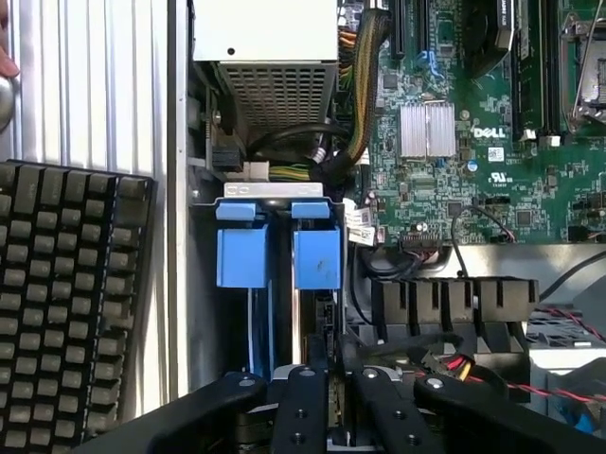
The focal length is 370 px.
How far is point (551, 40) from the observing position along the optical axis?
299 millimetres

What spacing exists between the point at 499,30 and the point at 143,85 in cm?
28.5

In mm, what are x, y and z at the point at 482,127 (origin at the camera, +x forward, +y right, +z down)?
(309, 150, -87)

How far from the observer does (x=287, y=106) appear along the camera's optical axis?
213 millimetres

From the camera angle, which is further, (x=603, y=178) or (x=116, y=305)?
(x=603, y=178)

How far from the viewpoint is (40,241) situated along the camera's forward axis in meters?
0.29

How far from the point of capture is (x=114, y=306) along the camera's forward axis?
0.948 feet

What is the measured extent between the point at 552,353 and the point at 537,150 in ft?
0.56

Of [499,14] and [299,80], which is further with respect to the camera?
[499,14]

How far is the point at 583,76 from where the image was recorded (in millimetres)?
307

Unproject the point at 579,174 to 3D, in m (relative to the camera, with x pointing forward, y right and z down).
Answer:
(0.310, 0.233, -0.048)

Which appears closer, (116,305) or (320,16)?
(320,16)

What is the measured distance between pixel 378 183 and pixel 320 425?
24.9 cm

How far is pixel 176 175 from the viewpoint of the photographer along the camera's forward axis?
0.15m

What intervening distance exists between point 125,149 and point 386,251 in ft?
0.80

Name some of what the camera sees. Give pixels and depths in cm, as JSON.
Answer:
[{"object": "keyboard", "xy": [66, 312], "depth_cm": 29.0}, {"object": "disk", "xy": [318, 254], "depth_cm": 16.7}]

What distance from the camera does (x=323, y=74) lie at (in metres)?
0.17

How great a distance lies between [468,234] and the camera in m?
0.31
